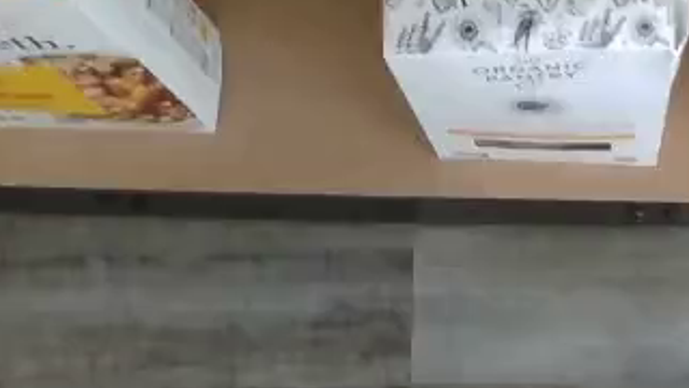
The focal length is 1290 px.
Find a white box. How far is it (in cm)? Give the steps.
Position in the image: (537, 22)
Edges: (384, 31), (688, 35)
Apparent size = sqrt((688 - 384)**2 + (35 - 31)**2) = 304 px
Physical size ~ 12.3 cm
Distance = focal length * physical size / apparent size = 1290 * 12.3 / 304 = 52.2 cm
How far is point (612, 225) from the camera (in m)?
0.772
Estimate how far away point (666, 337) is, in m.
0.762
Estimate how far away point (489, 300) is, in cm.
77.5
